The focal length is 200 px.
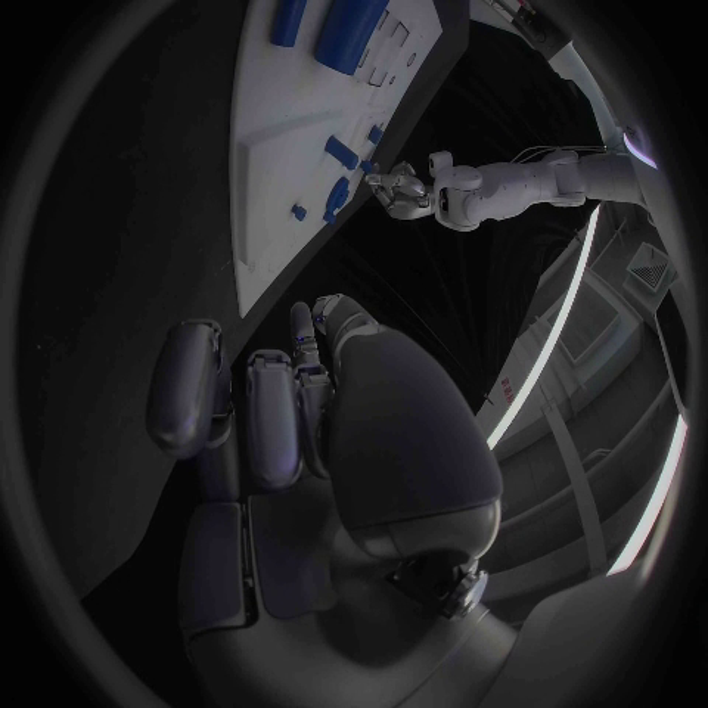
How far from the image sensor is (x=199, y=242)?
4.48 inches

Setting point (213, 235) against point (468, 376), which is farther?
point (468, 376)

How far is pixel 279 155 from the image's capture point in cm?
11.3

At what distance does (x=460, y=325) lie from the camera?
0.942 metres

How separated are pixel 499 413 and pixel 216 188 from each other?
10.726 ft

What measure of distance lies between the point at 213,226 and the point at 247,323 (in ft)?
0.656

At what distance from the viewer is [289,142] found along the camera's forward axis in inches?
4.45

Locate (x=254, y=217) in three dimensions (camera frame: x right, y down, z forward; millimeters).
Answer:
(-76, -87, 134)

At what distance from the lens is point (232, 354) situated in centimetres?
30.5

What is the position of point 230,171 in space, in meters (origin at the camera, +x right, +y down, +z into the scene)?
(-0.080, -0.099, 0.099)

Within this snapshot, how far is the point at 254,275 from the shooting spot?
219 mm

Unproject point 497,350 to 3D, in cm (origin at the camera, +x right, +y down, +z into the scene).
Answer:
(94.3, -1.9, 106.3)

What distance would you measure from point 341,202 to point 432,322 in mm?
723

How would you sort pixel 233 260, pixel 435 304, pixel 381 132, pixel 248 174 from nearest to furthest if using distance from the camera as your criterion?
pixel 248 174, pixel 233 260, pixel 381 132, pixel 435 304

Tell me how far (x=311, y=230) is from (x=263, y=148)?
25.0cm

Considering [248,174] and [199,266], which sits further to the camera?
[199,266]

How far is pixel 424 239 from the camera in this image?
781 millimetres

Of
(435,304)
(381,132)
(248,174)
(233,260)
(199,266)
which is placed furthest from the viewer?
(435,304)

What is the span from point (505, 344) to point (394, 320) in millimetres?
839

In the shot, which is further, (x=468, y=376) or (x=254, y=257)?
(x=468, y=376)

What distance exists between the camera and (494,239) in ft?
2.634

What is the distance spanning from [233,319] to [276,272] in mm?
92

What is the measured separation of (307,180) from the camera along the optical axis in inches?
7.21
